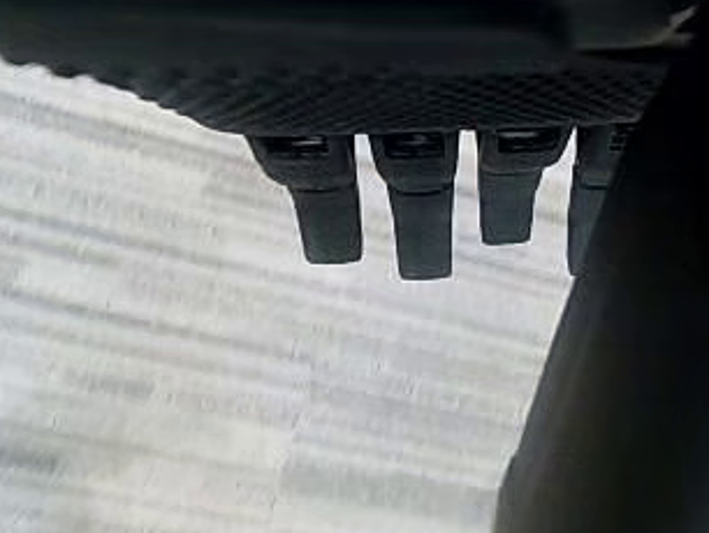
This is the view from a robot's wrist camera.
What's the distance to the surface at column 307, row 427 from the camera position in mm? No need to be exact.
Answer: Its depth is about 624mm.
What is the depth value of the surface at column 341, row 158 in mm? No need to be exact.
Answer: The surface at column 341, row 158 sits about 131mm away.
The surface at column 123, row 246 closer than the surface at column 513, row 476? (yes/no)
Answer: No.
